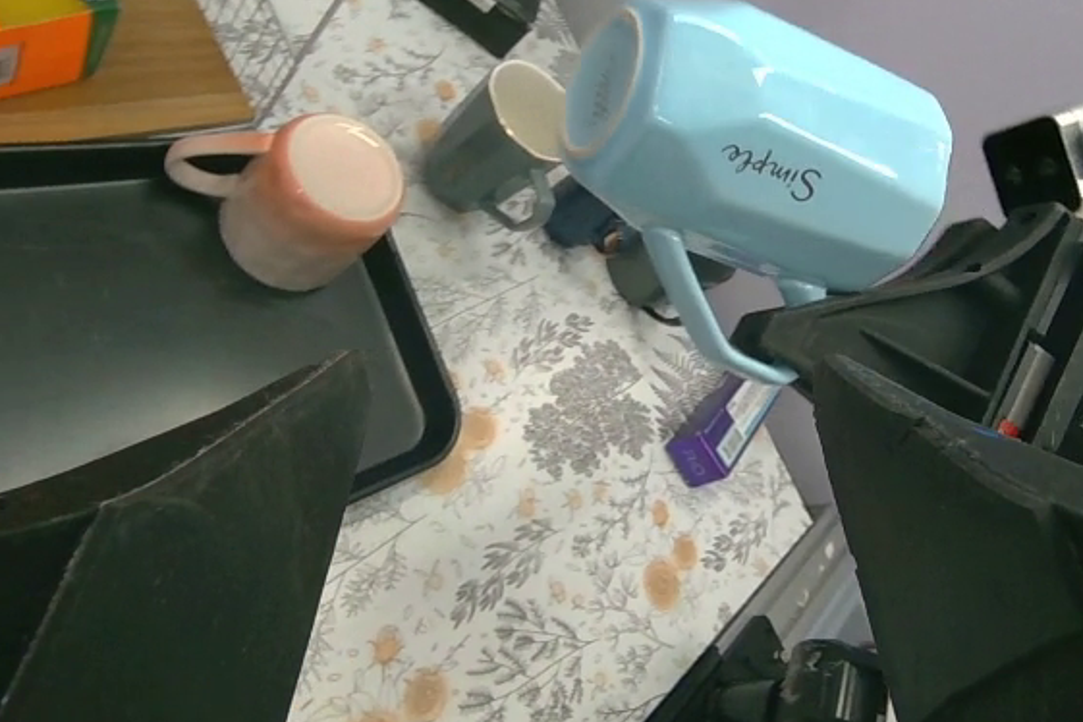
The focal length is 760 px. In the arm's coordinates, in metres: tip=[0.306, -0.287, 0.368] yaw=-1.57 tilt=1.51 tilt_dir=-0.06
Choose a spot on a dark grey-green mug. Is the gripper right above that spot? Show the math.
Dark grey-green mug: pixel (493, 151)
Where the gripper would land: (107, 619)
Offset right in the image ≈ 0.118 m
Offset up in the image ≈ 0.312 m
Image right, in the arm's axes = (cos(yaw), sin(yaw)) = (cos(-1.57), sin(-1.57)) = (0.001, -1.000)
Image up, in the arm's axes = (-sin(yaw), cos(yaw)) = (1.000, 0.001)
Move = offset right * image right + offset up * image up = 0.118 * (0.001, -1.000) + 0.312 * (1.000, 0.001) = (0.312, -0.118) m
Target = tip + move = (0.306, -0.287) + (0.312, -0.118) = (0.618, -0.405) m
Length of the move = sqrt(0.312^2 + (-0.118)^2) = 0.334 m
Lined up (within 0.02 m)? 0.334 >= 0.02, so no
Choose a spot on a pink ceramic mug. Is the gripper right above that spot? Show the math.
Pink ceramic mug: pixel (317, 195)
Where the gripper would land: (107, 619)
Offset right in the image ≈ 0.010 m
Offset up in the image ≈ 0.209 m
Image right, in the arm's axes = (cos(yaw), sin(yaw)) = (cos(-1.57), sin(-1.57)) = (0.001, -1.000)
Image up, in the arm's axes = (-sin(yaw), cos(yaw)) = (1.000, 0.001)
Move = offset right * image right + offset up * image up = 0.010 * (0.001, -1.000) + 0.209 * (1.000, 0.001) = (0.209, -0.010) m
Target = tip + move = (0.306, -0.287) + (0.209, -0.010) = (0.515, -0.297) m
Length of the move = sqrt(0.209^2 + (-0.010)^2) = 0.209 m
Lined up (within 0.02 m)? 0.209 >= 0.02, so no
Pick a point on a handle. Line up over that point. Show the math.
Handle: pixel (246, 141)
Where the gripper would land: (107, 619)
Offset right in the image ≈ -0.031 m, ignoring height (the point only appears right of the landing spot because of the viewpoint)
Offset up in the image ≈ 0.237 m
Image right, in the arm's axes = (cos(yaw), sin(yaw)) = (cos(-1.57), sin(-1.57)) = (0.001, -1.000)
Image up, in the arm's axes = (-sin(yaw), cos(yaw)) = (1.000, 0.001)
Move = offset right * image right + offset up * image up = -0.031 * (0.001, -1.000) + 0.237 * (1.000, 0.001) = (0.237, 0.031) m
Target = tip + move = (0.306, -0.287) + (0.237, 0.031) = (0.543, -0.256) m
Length of the move = sqrt(0.237^2 + 0.031^2) = 0.239 m
Already lined up (within 0.02 m)? 0.239 >= 0.02, so no
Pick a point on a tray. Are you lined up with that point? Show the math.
Tray: pixel (134, 331)
Where the gripper would land: (107, 619)
Offset right in the image ≈ -0.038 m, ignoring height (the point only appears right of the landing spot because of the viewpoint)
Offset up in the image ≈ 0.142 m
Image right, in the arm's axes = (cos(yaw), sin(yaw)) = (cos(-1.57), sin(-1.57)) = (0.001, -1.000)
Image up, in the arm's axes = (-sin(yaw), cos(yaw)) = (1.000, 0.001)
Move = offset right * image right + offset up * image up = -0.038 * (0.001, -1.000) + 0.142 * (1.000, 0.001) = (0.142, 0.038) m
Target = tip + move = (0.306, -0.287) + (0.142, 0.038) = (0.448, -0.249) m
Length of the move = sqrt(0.142^2 + 0.038^2) = 0.147 m
Lined up (within 0.02 m)? 0.147 >= 0.02, so no
